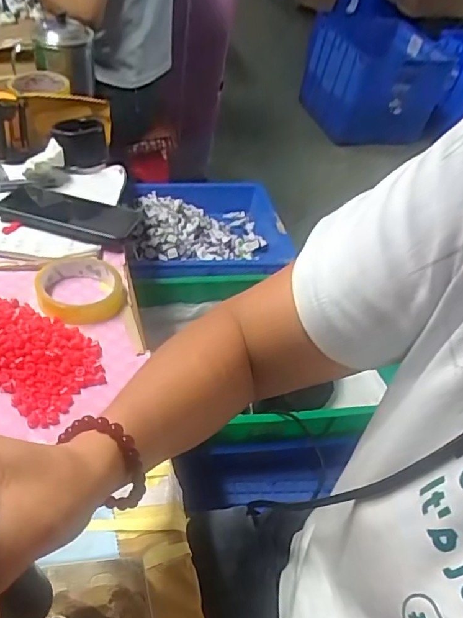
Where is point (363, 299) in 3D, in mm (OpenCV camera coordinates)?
(64, 6, 283)

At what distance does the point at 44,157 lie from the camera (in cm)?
69.1

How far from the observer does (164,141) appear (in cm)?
162.4

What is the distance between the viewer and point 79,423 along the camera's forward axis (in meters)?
0.228

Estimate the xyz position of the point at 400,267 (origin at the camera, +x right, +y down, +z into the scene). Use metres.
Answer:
(0.075, -0.009, 0.270)

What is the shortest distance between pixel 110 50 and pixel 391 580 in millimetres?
1555

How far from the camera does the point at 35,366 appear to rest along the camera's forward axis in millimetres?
414

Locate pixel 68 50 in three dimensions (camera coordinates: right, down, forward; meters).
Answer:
(-0.271, -0.357, 0.881)

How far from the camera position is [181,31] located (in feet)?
6.894

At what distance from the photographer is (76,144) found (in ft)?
2.399

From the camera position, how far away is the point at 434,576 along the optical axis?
214mm

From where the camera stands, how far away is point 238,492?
80.2cm

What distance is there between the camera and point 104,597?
248 millimetres
